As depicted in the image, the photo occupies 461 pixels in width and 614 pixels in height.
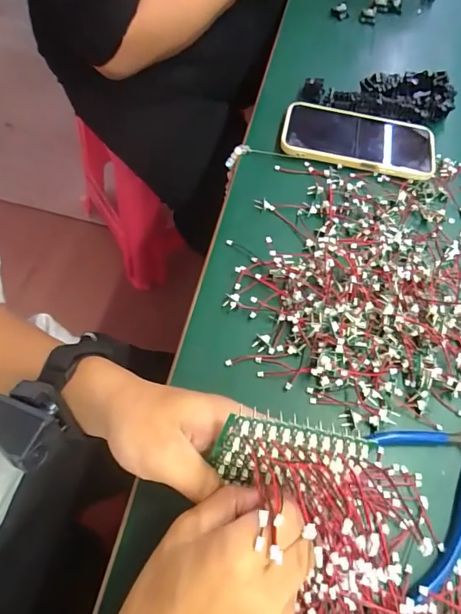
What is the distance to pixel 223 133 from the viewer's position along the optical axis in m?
0.64

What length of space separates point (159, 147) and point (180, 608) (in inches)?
23.63

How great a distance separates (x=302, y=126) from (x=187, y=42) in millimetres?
257

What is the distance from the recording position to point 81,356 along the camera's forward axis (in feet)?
0.98

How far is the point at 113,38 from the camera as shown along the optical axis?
0.52 m

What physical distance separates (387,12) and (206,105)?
11.87 inches

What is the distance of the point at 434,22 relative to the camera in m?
0.61

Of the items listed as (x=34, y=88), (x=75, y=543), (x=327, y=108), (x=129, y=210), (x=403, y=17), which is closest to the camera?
(x=327, y=108)

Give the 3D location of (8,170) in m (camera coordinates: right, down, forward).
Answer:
(-0.737, -0.455, 1.421)

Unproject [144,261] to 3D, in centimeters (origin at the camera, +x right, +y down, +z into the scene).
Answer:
(-23.2, -12.6, 114.8)

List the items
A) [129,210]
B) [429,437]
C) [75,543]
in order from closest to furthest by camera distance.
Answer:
[429,437]
[75,543]
[129,210]

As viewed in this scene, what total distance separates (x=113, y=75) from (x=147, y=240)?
0.57 m

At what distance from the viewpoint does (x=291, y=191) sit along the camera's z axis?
429 millimetres

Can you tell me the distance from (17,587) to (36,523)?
63mm

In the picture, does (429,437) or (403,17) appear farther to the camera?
(403,17)

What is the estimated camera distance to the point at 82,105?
2.224 feet

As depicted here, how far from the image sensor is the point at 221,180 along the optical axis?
65.6 cm

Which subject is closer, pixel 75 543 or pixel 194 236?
pixel 75 543

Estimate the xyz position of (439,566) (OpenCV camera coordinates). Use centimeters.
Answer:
(14.0, 17.3, 28.3)

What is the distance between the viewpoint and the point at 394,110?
18.55 inches

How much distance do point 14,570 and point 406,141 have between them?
2.170 feet

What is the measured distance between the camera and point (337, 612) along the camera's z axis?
0.27 meters

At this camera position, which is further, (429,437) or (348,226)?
(348,226)
